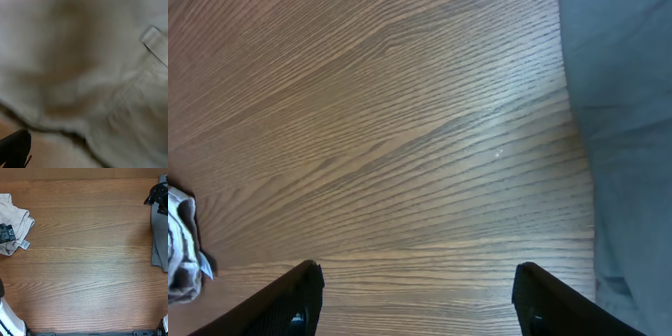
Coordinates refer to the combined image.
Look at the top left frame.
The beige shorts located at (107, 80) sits 6.7 centimeters from the gripper's fingertips.
